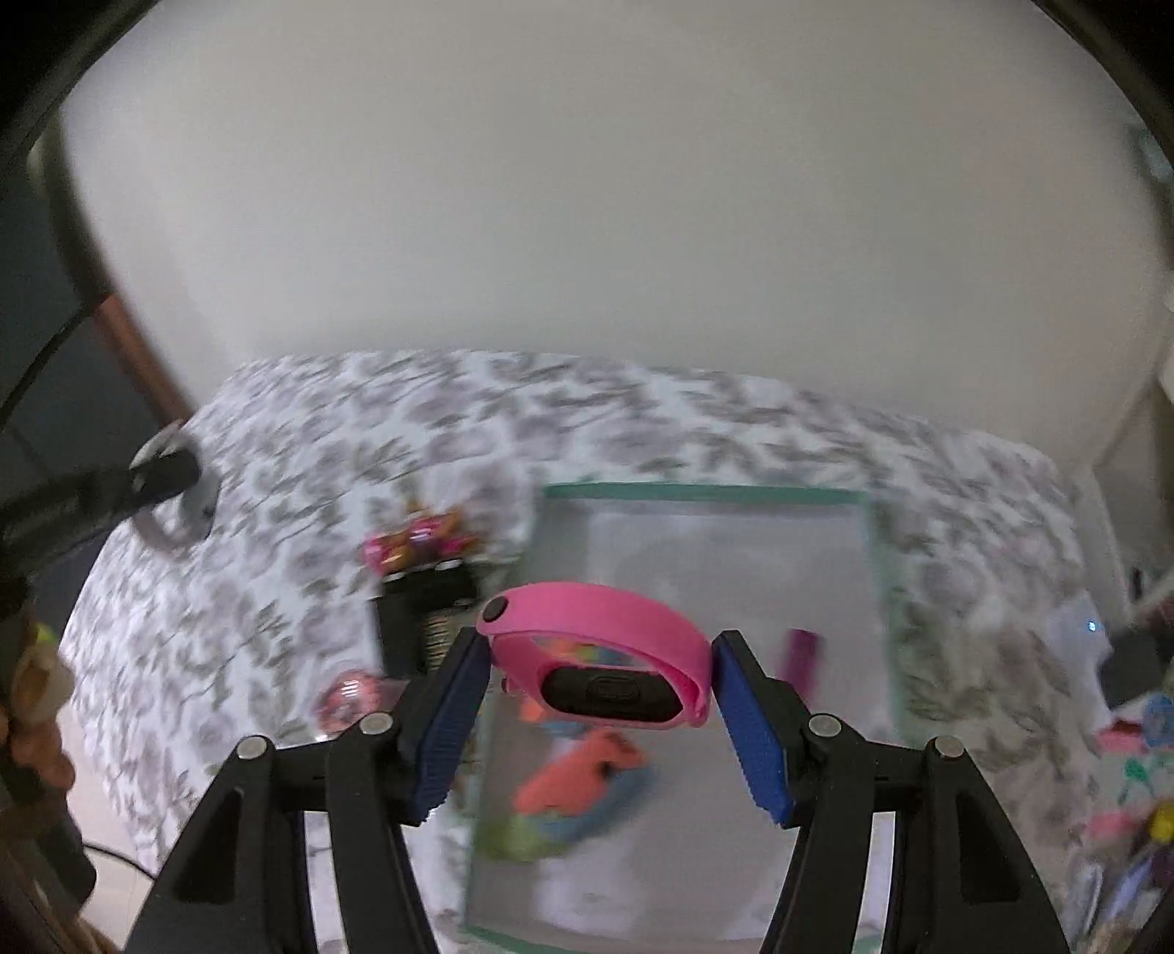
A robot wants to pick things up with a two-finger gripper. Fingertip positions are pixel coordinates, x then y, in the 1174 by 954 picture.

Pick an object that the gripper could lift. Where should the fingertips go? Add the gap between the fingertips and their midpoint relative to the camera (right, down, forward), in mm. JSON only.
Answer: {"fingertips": [[764, 481], [777, 540]], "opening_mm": 51, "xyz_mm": [123, -5, 300]}

